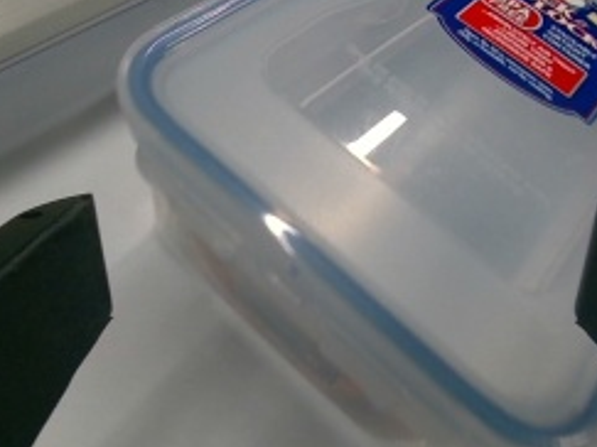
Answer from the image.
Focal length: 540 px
I want to know how far the spot at (38, 138) is from the camera. Reply in plain English. -> It's 178 mm away.
What's the camera's distance to the spot at (286, 369)? Reply in plain English. -> It's roughly 156 mm from the lens.
the depth at the spot at (60, 101)? Reply in plain English. -> It's roughly 187 mm from the lens.
Looking at this photo, what's the depth of the spot at (229, 300)? Reply in plain English. -> That's 162 mm.
How far off is the spot at (70, 136) from whoever took this picture? Reply in plain English. -> About 181 mm from the camera.
I'd like the distance from the camera to the spot at (65, 136). Reply in plain English. -> Maybe 180 mm.
depth from camera for the spot at (18, 158)
Reply in plain English. -> Roughly 173 mm from the viewpoint.
